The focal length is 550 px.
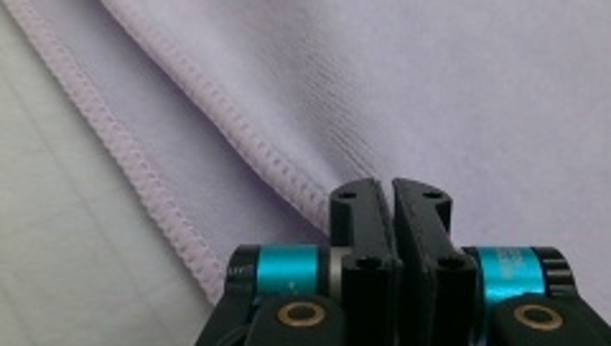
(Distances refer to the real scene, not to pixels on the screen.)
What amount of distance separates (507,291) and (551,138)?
114 millimetres

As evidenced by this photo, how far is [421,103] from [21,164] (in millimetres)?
106

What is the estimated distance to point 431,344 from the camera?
76 mm

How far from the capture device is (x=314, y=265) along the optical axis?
81mm

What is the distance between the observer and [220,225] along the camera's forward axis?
105mm

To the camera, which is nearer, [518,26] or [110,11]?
[110,11]

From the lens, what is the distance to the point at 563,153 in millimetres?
174

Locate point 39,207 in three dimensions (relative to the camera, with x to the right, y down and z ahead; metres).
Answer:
(-0.054, 0.007, 0.114)

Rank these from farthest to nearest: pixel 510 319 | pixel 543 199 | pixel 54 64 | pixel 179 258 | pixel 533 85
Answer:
pixel 533 85 > pixel 543 199 > pixel 54 64 > pixel 179 258 > pixel 510 319

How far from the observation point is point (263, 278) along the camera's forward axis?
0.080 m

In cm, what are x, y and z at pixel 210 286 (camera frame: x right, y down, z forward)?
(-1.9, 2.2, 10.8)

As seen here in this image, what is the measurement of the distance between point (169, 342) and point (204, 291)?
0.012 meters

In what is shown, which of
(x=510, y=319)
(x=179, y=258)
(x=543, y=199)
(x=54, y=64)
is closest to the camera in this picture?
(x=510, y=319)

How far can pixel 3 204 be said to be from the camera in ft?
0.367

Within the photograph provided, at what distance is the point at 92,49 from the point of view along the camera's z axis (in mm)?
131

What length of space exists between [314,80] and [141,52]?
0.044m

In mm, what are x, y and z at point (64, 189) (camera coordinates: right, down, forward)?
(-50, 4, 118)

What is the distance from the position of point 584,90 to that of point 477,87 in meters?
0.049

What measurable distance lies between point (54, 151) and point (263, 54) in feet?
0.192

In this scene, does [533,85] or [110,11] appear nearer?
[110,11]

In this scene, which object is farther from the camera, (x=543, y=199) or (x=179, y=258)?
(x=543, y=199)

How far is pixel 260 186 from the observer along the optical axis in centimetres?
12.0

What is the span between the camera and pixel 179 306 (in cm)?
11.0
